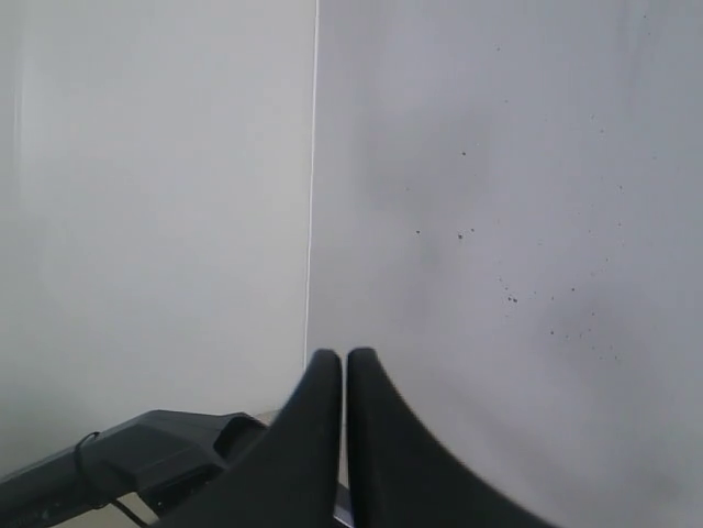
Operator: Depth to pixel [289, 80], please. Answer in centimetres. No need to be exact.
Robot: 118
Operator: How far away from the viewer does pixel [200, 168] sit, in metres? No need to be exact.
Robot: 1.06
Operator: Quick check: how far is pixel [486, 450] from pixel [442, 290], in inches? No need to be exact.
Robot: 11
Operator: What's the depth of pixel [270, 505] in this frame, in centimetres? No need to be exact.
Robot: 6
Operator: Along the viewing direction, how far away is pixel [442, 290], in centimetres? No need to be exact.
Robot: 95
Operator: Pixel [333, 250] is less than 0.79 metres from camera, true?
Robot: No.
